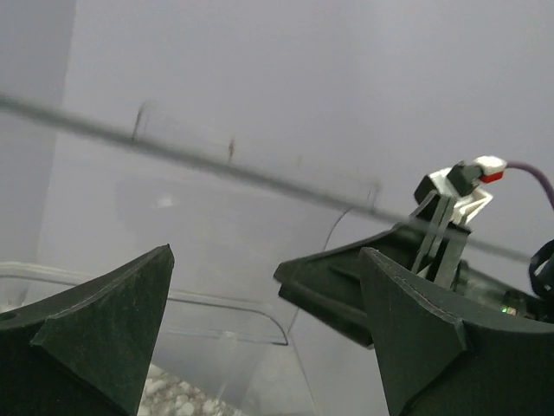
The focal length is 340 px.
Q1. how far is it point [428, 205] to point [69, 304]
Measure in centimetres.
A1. ~21 centimetres

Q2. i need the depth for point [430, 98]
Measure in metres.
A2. ~0.46 metres

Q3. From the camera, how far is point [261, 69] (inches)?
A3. ~19 inches

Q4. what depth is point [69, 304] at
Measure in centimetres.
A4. ~8 centimetres

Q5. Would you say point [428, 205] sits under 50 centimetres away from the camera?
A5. yes

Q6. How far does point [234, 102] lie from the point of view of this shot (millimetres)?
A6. ~494 millimetres

